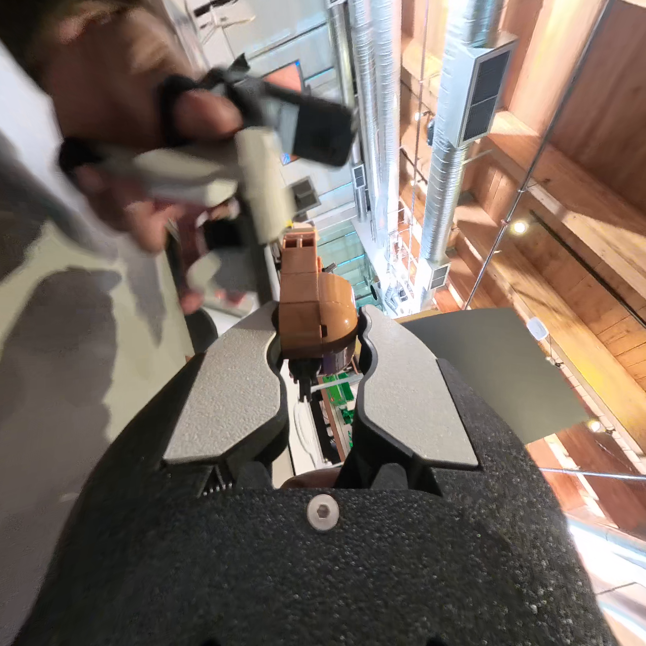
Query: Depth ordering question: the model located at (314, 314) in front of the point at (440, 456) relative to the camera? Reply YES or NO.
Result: NO
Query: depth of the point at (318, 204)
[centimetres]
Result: about 212.4cm
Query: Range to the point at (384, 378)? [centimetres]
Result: about 8.5cm
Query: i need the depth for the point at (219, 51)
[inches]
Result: about 144.3in
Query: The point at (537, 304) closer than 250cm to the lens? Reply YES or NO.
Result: NO
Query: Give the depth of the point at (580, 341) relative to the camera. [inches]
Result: about 115.4in
